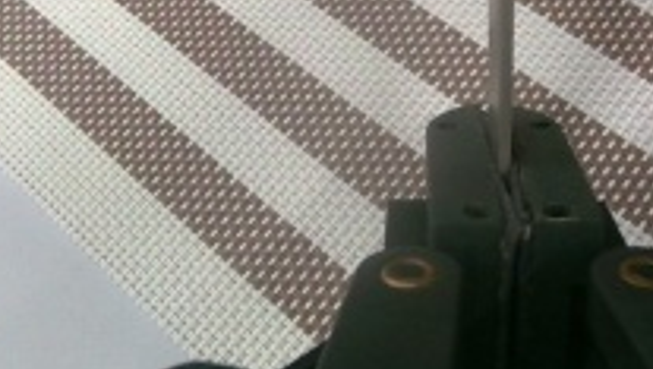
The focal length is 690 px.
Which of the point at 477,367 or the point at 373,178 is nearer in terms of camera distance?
the point at 477,367

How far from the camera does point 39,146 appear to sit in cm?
13.5

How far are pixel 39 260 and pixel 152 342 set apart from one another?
2.7 centimetres

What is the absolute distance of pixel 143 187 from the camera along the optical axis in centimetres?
12.7

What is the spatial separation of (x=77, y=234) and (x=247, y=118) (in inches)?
1.40

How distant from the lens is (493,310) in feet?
0.218

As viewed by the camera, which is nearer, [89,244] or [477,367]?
[477,367]

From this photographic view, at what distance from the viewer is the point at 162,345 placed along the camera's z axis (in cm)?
11.8

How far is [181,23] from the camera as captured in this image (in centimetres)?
13.6

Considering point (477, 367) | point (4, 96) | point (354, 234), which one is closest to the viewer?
point (477, 367)

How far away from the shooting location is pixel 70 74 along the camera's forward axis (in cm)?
13.8

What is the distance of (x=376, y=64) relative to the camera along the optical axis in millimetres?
123

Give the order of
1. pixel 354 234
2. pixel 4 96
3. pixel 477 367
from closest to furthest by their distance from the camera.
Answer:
pixel 477 367 < pixel 354 234 < pixel 4 96

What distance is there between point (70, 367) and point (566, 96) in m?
0.093

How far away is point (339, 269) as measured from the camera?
11.4 centimetres

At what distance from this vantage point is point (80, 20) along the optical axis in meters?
0.142

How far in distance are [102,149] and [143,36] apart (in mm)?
24

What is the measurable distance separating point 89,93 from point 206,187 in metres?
0.032

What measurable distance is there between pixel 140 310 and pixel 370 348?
7.6 cm

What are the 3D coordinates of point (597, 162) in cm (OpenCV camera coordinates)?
(4.5, -0.4, 10.8)

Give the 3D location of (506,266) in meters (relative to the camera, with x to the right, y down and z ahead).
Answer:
(0.018, 0.008, 0.067)

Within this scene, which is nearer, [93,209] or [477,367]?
[477,367]

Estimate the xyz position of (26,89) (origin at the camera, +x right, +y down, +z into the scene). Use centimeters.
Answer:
(-5.7, -1.9, 14.0)
